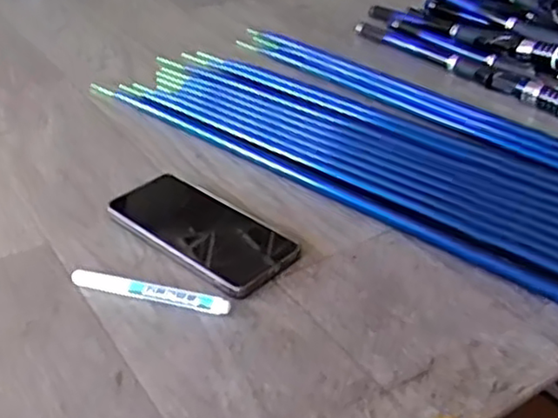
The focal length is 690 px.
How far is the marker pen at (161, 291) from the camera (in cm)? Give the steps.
Edges: (71, 276), (230, 308)
Real size parallel to the image plane ≈ 11.7 cm
Size in the image = sqrt((230 - 71)^2 + (308 - 276)^2) = 162 px
Depth = focal length * real size / size in the image = 690 * 11.7 / 162 = 49.8 cm
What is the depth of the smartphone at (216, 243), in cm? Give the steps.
Edges: (130, 190), (275, 276)
Real size parallel to the image plane ≈ 13.9 cm
Size in the image = sqrt((275 - 130)^2 + (276 - 190)^2) = 169 px
Depth = focal length * real size / size in the image = 690 * 13.9 / 169 = 56.8 cm
